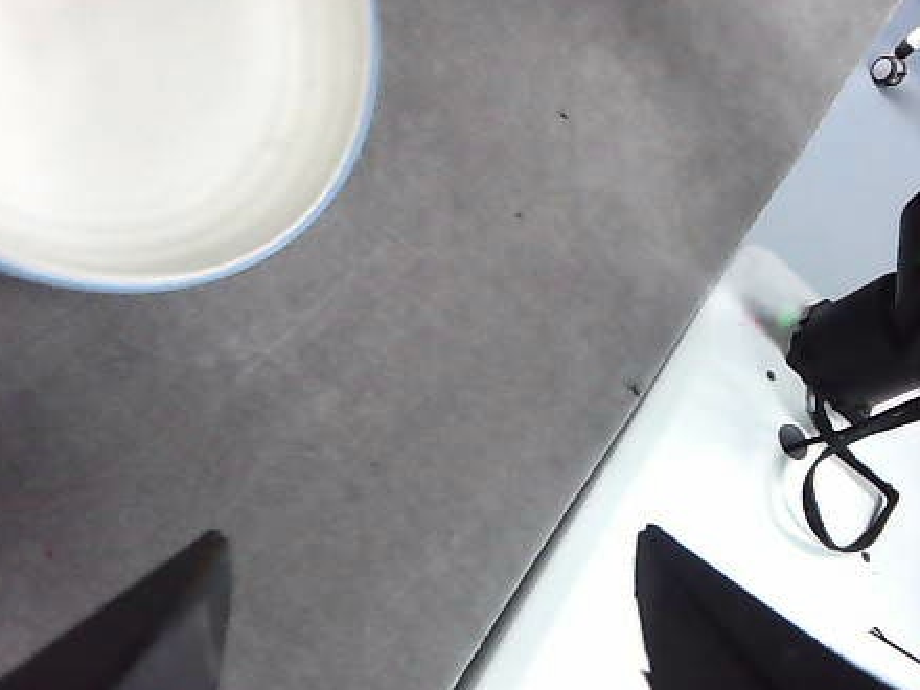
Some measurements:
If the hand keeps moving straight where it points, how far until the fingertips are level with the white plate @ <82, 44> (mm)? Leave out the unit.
216

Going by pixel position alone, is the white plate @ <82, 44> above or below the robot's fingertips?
above

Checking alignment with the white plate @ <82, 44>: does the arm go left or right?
left

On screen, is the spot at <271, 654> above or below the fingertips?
below

